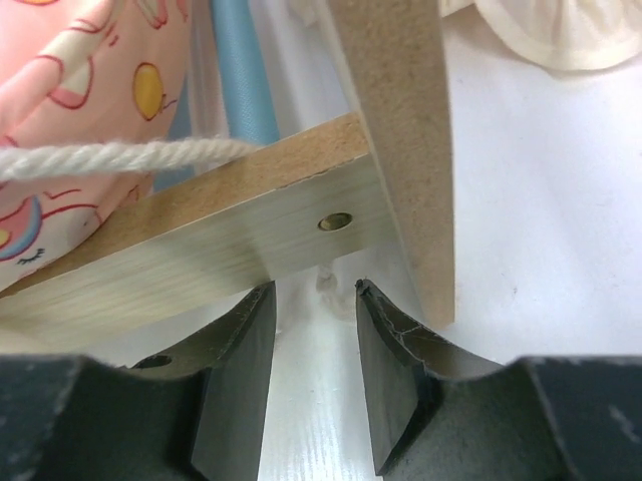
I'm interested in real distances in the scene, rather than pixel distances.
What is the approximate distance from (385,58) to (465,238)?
16.0 centimetres

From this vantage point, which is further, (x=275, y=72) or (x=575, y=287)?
(x=275, y=72)

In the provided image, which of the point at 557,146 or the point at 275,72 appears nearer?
the point at 557,146

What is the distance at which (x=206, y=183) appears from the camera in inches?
3.63

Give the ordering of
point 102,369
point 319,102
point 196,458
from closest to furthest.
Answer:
point 102,369 < point 196,458 < point 319,102

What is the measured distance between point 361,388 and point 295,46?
24.0 centimetres

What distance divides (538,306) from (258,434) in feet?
0.433

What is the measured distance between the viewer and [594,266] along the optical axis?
171mm

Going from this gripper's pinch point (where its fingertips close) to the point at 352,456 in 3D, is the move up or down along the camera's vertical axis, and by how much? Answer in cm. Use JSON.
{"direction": "down", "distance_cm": 7.6}

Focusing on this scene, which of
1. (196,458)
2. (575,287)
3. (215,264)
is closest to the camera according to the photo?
(196,458)

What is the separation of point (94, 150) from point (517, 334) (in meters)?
0.170

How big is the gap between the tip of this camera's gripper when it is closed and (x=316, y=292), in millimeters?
54

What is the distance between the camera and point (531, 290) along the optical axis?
0.174 meters

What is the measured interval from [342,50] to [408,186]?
0.030m

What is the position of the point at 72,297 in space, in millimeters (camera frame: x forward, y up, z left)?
(110, -16, 70)

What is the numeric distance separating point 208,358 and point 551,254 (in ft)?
0.539

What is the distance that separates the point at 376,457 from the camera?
0.102 m

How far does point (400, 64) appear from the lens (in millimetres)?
48

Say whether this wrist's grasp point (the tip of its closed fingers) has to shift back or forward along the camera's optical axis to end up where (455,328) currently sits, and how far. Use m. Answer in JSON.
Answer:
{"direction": "forward", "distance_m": 0.028}

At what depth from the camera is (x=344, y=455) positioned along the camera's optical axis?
17.0 centimetres

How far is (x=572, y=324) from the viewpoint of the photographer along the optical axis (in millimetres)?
164

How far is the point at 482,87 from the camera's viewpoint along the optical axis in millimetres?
225

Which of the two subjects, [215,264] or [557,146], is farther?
[557,146]

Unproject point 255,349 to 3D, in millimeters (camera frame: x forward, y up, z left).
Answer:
(99, -27, 17)

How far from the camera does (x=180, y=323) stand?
0.221 meters

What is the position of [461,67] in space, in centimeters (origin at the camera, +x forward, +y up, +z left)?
(23.5, 10.5, -8.5)

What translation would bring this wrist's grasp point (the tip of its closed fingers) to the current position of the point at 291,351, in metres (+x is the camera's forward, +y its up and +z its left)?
(0.046, -0.038, 0.013)
